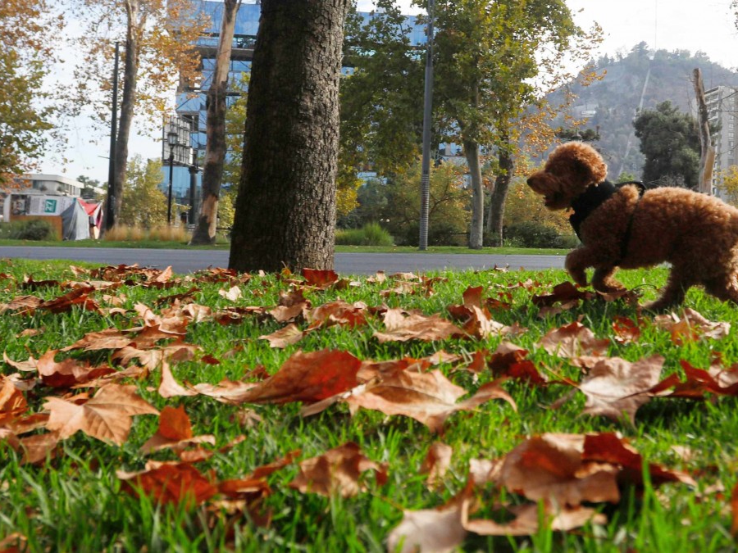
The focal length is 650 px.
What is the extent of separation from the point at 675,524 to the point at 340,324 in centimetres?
198

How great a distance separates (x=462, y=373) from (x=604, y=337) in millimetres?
704

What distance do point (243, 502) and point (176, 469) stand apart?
159mm

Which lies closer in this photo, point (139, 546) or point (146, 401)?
point (139, 546)

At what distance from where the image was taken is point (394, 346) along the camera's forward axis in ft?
8.34

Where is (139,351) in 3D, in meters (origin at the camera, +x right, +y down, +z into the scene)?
(-0.86, 0.29, 2.52)

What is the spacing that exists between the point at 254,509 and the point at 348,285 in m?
3.28

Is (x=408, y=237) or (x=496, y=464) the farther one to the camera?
(x=408, y=237)

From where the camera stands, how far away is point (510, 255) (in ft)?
60.2

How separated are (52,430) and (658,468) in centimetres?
143

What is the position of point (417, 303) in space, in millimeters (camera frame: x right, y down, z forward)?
(277, 152, 3632)

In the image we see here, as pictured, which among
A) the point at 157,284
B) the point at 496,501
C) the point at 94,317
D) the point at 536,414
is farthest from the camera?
the point at 157,284

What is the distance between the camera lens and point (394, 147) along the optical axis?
90.2 ft

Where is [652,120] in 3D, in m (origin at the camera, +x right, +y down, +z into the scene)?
(26.56, -14.62, 59.01)

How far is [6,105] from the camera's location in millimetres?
26332

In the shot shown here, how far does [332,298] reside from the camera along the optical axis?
386 cm

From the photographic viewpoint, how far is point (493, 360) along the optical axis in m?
2.06

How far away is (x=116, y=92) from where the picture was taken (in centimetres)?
3264

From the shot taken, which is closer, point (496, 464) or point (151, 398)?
point (496, 464)

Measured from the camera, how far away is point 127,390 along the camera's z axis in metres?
1.80

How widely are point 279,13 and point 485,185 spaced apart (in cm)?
3612

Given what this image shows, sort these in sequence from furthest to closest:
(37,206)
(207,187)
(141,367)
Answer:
1. (37,206)
2. (207,187)
3. (141,367)

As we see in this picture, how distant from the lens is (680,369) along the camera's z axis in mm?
2008
